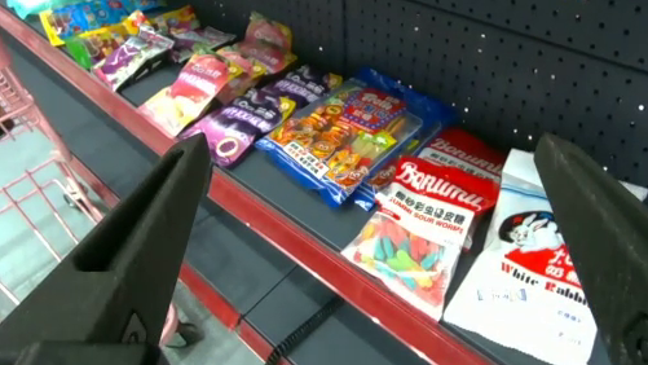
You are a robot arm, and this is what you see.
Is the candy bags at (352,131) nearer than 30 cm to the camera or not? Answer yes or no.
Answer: No
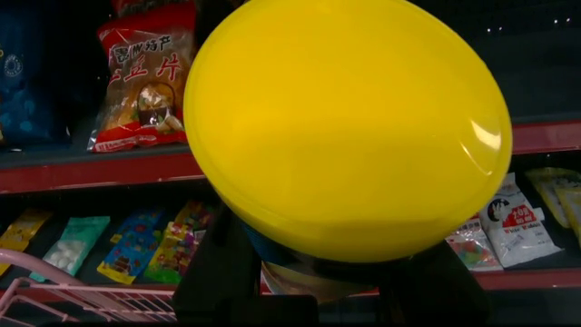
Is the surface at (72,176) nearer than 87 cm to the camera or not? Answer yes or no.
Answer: Yes
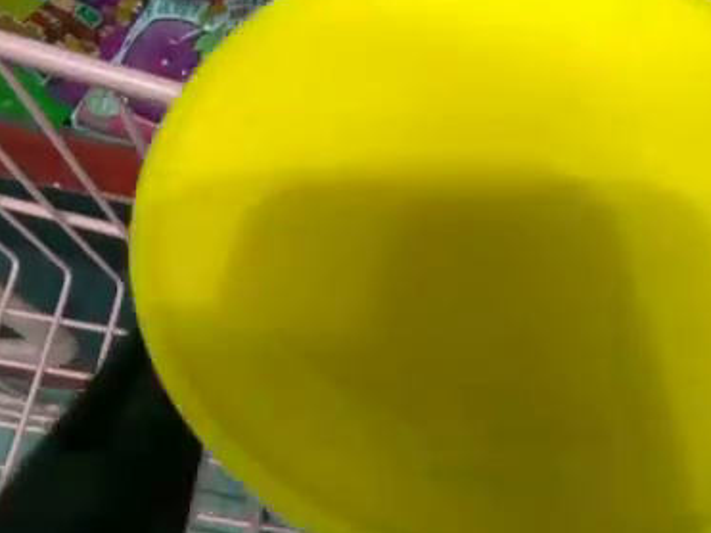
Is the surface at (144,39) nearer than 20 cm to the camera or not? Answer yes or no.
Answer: No
